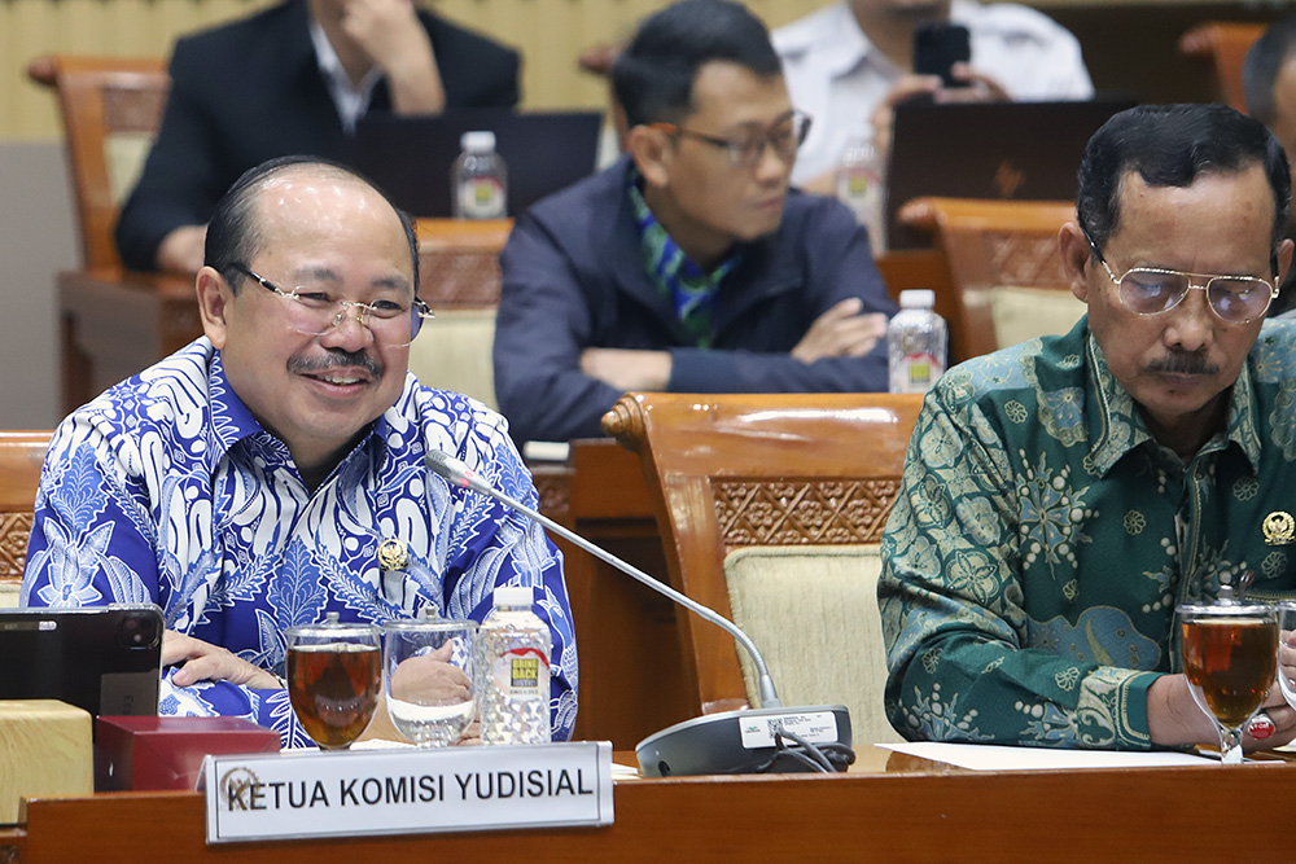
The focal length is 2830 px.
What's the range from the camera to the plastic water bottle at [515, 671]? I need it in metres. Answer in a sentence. It's roughly 2.11 m from the lens.
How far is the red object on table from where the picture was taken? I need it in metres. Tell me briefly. 1.90 m or so.
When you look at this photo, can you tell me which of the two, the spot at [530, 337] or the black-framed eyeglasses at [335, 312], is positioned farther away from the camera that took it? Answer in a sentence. My answer is the spot at [530, 337].
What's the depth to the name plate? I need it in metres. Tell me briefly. Roughly 1.83 m from the viewpoint.
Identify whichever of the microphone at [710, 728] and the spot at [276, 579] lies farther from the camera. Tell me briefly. The spot at [276, 579], I'd say.
